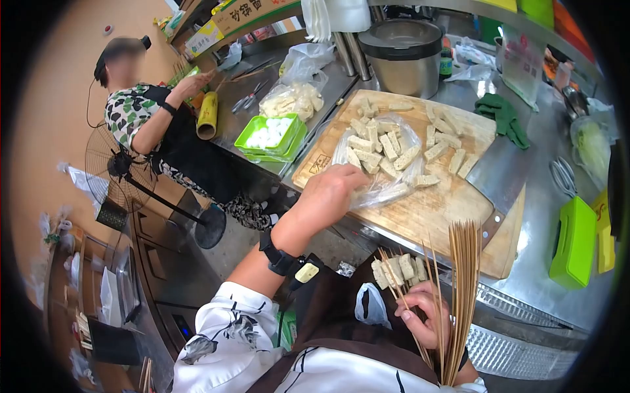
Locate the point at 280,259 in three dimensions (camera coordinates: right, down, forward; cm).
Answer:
(-5.3, 10.1, 28.0)

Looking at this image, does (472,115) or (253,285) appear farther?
(472,115)

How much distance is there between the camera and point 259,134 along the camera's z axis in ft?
1.682

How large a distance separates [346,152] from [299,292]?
1.578 feet

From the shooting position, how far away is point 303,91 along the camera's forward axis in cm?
53.6

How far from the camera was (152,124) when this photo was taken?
0.463 meters

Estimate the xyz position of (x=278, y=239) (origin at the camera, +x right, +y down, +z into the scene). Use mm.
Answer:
(-54, 70, 281)

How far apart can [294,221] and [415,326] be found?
23.6 centimetres

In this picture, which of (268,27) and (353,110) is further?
(268,27)

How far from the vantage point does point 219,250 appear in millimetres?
1549

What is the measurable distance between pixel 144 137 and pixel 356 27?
698mm

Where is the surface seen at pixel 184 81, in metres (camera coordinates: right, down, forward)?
(-0.466, -0.382, 0.519)

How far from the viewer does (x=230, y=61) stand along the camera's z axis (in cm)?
122.9

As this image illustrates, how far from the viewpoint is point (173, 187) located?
4.409 ft

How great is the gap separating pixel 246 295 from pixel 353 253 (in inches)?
37.40

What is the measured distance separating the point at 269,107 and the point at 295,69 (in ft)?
0.683

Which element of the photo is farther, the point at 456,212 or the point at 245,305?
the point at 456,212

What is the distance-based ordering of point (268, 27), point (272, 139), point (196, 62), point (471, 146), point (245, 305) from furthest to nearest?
point (268, 27), point (196, 62), point (272, 139), point (471, 146), point (245, 305)

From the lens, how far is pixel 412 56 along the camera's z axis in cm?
31.5

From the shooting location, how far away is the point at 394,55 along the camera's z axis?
0.323 metres

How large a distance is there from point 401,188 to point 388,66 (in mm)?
334

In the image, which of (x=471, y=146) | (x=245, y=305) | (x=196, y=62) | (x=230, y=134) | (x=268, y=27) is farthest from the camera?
(x=268, y=27)

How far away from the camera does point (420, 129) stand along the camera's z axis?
1.289 ft
